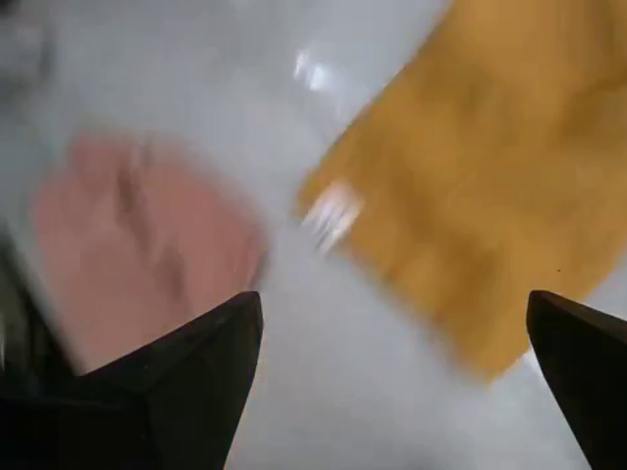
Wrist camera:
**which one is more distant the spot at pixel <372, 236> or the spot at pixel <546, 25>
a: the spot at pixel <372, 236>
b: the spot at pixel <546, 25>**
a: the spot at pixel <372, 236>

**From where this photo was taken, how far away is the spot at pixel <520, 368>?
a: 20 in
b: 12 in
c: 7 in**
b: 12 in

**Which of these two is further from the camera: the spot at pixel <291, 140>, the spot at pixel <175, 338>?
a: the spot at pixel <175, 338>
b: the spot at pixel <291, 140>**
b: the spot at pixel <291, 140>

**Tell me the distance from the camera to the spot at pixel <63, 239>.
a: 78 in
b: 19 in
c: 49 in
d: 30 in**
b: 19 in

